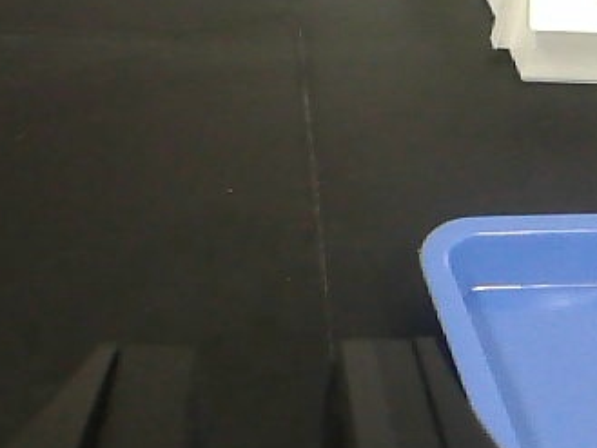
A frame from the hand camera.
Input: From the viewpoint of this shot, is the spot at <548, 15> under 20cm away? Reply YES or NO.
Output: NO
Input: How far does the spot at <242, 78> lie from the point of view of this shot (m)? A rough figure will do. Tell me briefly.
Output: The spot at <242, 78> lies at roughly 0.61m from the camera.
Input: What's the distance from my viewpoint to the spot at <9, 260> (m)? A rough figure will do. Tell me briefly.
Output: The depth of the spot at <9, 260> is 0.46m.
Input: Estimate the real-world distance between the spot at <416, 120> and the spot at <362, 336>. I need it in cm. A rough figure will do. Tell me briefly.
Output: The distance separating the spot at <416, 120> and the spot at <362, 336> is roughly 19cm.
